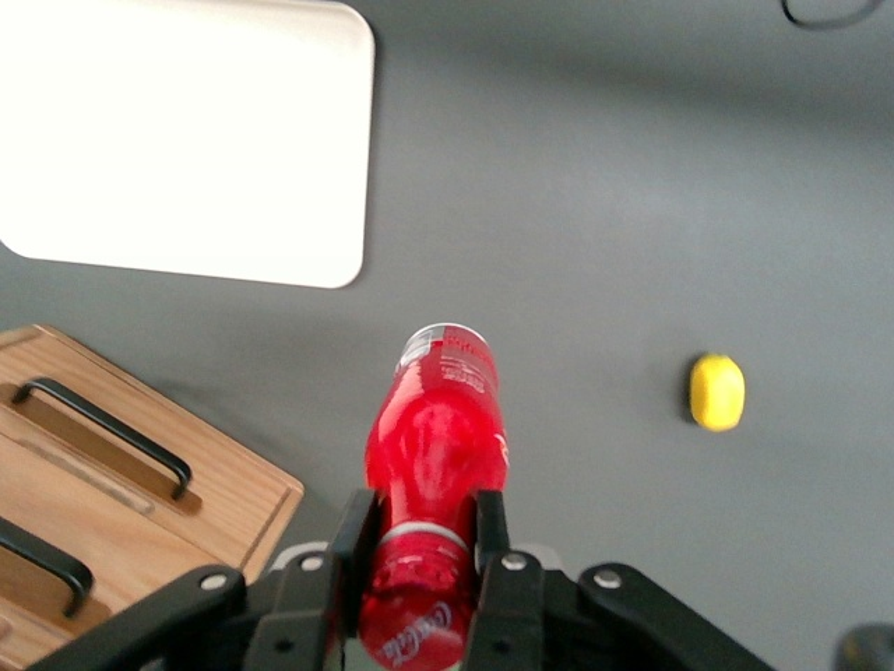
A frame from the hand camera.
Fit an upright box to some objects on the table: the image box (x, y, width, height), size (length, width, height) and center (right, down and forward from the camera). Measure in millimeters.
1. yellow plastic capsule: [690, 354, 55, 78]; [79, 43, 45]; [286, 61, 569] mm

